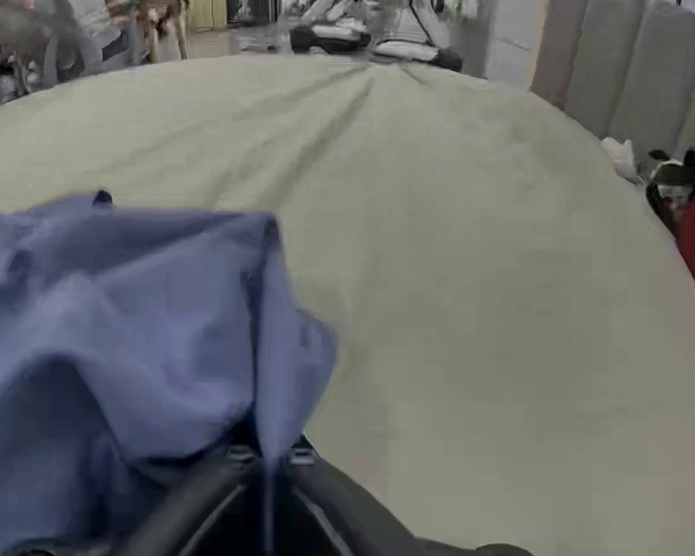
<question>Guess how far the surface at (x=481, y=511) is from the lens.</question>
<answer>The surface at (x=481, y=511) sits about 10.5 cm away.</answer>
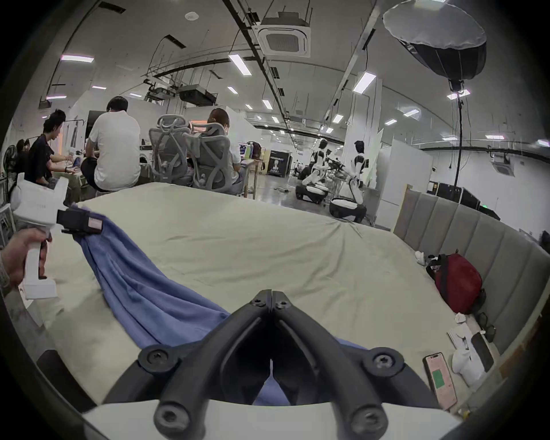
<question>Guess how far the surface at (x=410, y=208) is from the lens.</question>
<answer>The surface at (x=410, y=208) sits about 83.7 cm away.</answer>
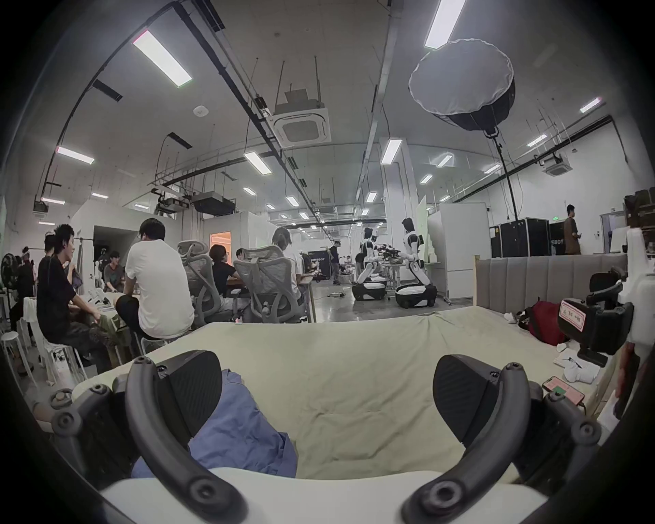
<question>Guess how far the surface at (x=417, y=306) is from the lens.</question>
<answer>The surface at (x=417, y=306) sits about 301.9 cm away.</answer>
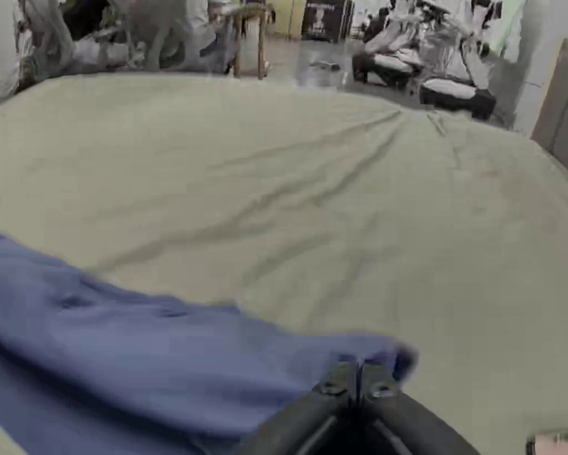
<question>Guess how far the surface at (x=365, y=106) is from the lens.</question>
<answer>The surface at (x=365, y=106) sits about 79.1 cm away.</answer>
